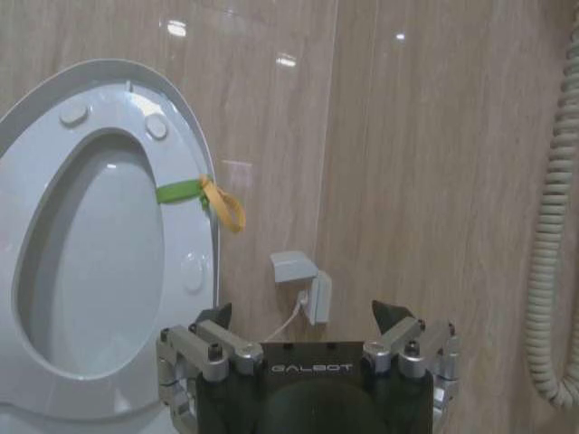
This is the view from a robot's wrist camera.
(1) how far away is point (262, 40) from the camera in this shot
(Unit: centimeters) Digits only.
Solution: 82.5
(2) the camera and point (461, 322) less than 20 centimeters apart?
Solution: No
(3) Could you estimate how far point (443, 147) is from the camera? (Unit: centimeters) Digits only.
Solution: 41.2
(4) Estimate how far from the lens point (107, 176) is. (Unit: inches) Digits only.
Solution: 20.4
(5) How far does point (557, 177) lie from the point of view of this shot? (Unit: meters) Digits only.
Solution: 0.237
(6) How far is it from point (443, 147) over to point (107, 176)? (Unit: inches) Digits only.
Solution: 22.1
